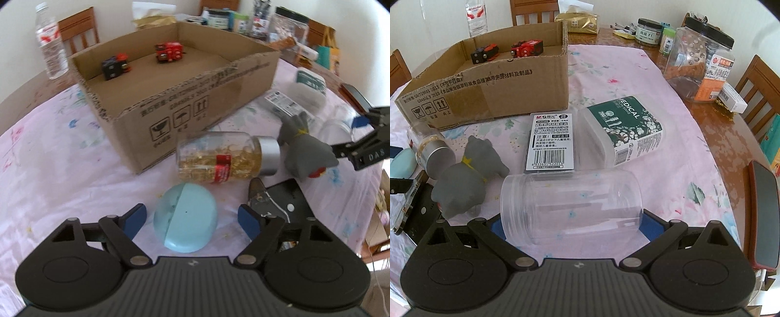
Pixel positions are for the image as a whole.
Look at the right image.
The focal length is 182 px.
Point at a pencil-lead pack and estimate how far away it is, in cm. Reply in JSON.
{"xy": [550, 141], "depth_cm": 18.1}
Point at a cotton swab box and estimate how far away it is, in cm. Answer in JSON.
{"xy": [623, 129], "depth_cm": 15.0}
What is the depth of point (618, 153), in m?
0.15
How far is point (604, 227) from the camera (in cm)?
11.5
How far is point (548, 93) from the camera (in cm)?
18.9
